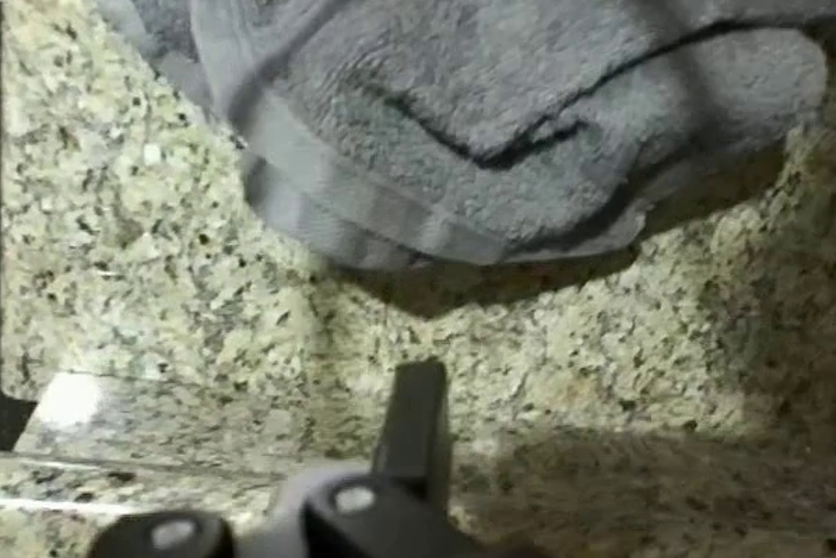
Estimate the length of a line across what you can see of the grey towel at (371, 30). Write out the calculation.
Physical span ≈ 27.4 cm
Opposite edges: (125, 30), (786, 30)
Apparent span = 786 - 125 = 661 px
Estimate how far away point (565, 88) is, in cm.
33.6
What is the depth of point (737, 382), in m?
0.580
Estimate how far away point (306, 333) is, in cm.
52.7
